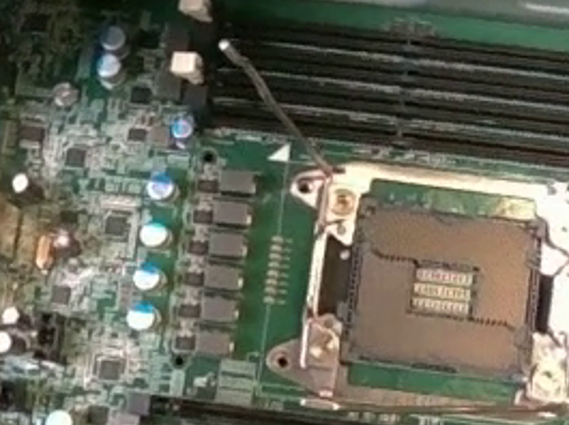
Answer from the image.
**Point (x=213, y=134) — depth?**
approx. 28.2cm

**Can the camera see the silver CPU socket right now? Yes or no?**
yes

